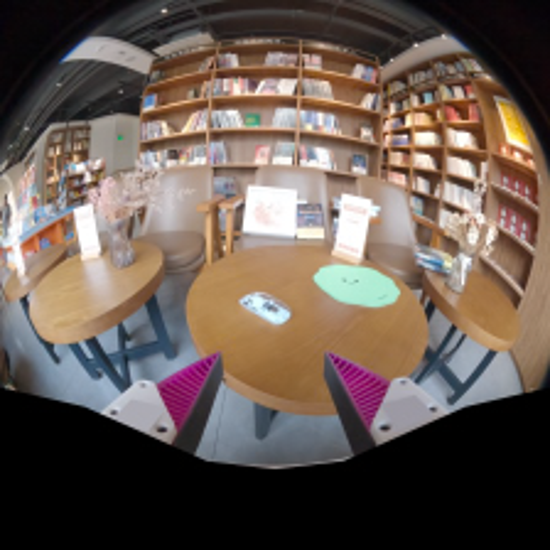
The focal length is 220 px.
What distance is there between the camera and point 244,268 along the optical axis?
61.0 centimetres

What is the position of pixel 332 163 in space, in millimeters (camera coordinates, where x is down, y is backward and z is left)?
(-1119, -1913, -579)

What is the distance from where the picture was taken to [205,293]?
491 mm

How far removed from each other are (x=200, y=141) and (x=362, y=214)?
2.146 meters

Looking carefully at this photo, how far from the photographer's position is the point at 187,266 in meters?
0.955

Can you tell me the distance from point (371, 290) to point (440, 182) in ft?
8.356

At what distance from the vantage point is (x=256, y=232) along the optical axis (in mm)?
1179

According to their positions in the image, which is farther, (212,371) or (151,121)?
(151,121)

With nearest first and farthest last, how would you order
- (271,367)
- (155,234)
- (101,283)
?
(271,367) → (101,283) → (155,234)

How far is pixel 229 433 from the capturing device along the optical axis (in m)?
0.599

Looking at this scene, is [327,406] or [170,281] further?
[170,281]

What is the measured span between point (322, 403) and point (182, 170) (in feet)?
4.711

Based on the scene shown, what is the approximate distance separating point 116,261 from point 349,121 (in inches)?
98.33

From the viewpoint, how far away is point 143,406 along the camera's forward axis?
2.79 inches

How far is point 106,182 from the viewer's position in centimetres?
40.2

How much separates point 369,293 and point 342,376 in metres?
0.465

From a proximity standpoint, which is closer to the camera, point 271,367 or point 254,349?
point 271,367

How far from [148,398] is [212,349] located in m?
0.278

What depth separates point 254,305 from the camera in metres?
0.446

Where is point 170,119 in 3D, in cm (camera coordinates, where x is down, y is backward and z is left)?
(-179.1, -175.0, 120.8)

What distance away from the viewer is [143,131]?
1.624m

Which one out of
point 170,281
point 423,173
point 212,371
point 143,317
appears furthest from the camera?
point 423,173

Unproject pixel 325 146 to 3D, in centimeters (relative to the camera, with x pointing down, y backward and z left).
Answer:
(-140.3, -201.0, -54.8)
